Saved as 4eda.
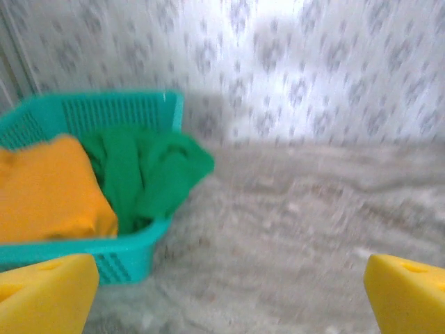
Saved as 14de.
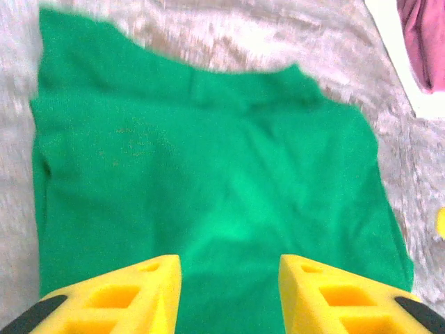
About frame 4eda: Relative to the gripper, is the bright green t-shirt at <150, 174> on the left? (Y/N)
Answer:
Y
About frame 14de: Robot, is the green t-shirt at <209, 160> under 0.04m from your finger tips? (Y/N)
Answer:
N
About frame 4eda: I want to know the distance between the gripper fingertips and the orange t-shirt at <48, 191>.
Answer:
0.254m
